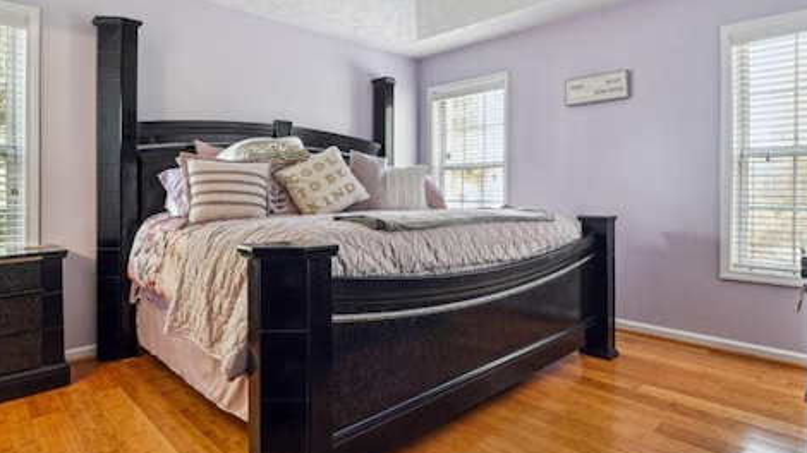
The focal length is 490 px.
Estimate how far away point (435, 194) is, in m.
3.54
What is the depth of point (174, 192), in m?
2.85
